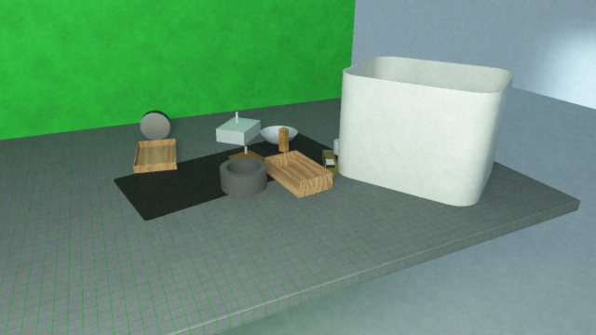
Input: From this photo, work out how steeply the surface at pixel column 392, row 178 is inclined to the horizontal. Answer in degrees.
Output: ~90 degrees
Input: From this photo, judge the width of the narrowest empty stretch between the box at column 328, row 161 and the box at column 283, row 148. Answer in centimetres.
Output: ~10cm
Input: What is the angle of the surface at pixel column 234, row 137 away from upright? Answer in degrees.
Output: ~1 degree
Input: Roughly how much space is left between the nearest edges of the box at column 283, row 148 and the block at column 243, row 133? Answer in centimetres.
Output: ~11cm
